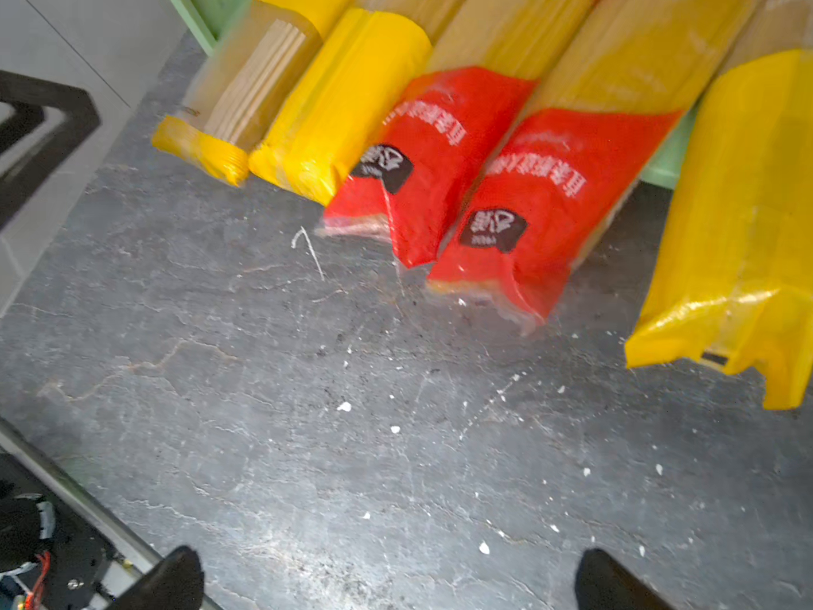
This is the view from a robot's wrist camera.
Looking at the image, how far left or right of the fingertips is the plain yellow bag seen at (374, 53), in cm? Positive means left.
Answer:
1.5
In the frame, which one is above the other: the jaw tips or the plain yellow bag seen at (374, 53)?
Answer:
the plain yellow bag seen at (374, 53)
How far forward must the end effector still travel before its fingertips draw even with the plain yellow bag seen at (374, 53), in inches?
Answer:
9.5
